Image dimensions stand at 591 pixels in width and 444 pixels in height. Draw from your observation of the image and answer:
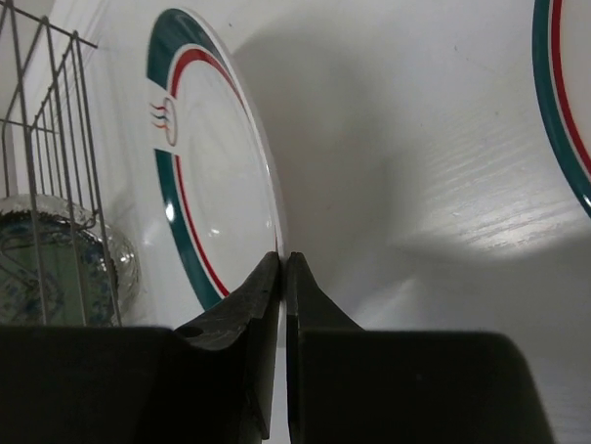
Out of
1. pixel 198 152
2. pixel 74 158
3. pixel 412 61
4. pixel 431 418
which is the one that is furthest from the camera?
pixel 74 158

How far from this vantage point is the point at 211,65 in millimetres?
198

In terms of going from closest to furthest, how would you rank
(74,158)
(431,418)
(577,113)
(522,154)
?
(431,418), (577,113), (522,154), (74,158)

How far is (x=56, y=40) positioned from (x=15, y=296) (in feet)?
1.178

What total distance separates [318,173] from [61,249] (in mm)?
256

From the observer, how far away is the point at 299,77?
0.201m

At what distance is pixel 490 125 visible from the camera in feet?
0.447

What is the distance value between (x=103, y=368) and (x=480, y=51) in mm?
154

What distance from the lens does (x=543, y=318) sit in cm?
12.6

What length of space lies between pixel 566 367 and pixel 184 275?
233 mm

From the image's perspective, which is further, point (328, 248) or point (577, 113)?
point (328, 248)

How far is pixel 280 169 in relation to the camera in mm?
211

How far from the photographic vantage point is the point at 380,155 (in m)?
0.168

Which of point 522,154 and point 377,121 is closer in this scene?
point 522,154

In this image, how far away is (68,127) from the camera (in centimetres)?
45.8

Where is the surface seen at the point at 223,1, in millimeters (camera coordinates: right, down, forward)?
(-47, -144, 246)

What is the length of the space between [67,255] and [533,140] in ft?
1.131

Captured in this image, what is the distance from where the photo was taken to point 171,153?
0.254m

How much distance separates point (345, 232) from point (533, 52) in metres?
0.101

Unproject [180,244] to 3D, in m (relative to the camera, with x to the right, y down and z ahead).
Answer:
(-0.078, 0.015, 0.260)

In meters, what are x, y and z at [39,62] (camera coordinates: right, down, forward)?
(-0.372, -0.232, 0.550)

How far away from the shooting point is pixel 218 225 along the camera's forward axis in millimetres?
237

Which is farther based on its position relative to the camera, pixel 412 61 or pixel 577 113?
pixel 412 61
